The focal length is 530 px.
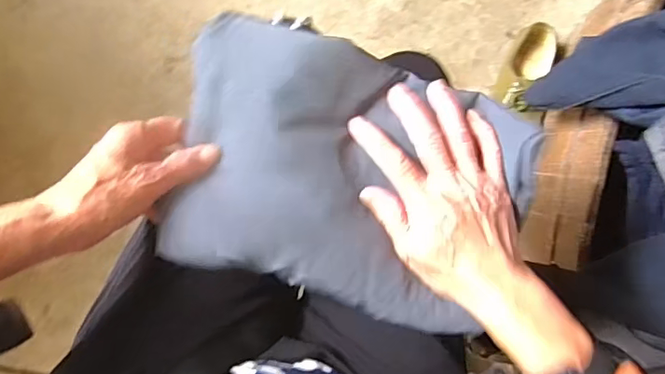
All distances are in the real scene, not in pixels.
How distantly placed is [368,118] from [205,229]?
148mm

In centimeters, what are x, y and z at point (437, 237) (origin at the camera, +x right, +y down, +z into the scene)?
(7.7, 3.7, 38.1)

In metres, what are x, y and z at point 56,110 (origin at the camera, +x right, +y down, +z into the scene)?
(-0.480, -0.133, 0.935)

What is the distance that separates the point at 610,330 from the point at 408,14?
0.626 metres

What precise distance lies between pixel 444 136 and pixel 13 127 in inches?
32.85

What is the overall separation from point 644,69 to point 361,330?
0.452 meters

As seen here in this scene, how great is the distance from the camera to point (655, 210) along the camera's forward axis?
57.6 centimetres

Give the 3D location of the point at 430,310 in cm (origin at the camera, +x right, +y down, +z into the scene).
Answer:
(7.4, 9.3, 39.4)

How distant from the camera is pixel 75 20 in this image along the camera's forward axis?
0.912 metres

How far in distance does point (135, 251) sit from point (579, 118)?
67.1cm

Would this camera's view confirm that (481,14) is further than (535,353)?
Yes

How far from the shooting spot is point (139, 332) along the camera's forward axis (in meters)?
0.393

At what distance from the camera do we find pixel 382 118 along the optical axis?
1.342 ft

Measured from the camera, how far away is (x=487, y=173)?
39.5cm

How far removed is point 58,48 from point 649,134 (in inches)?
35.73

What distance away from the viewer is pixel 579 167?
772 mm

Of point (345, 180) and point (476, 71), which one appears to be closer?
point (345, 180)

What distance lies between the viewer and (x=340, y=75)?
0.393 metres

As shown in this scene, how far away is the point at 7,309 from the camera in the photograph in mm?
335

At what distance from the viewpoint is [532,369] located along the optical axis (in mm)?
348

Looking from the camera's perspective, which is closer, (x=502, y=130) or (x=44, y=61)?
(x=502, y=130)

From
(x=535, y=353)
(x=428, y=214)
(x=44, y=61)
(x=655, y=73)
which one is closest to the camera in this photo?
(x=535, y=353)

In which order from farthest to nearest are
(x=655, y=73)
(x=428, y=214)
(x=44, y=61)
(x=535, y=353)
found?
(x=44, y=61), (x=655, y=73), (x=428, y=214), (x=535, y=353)
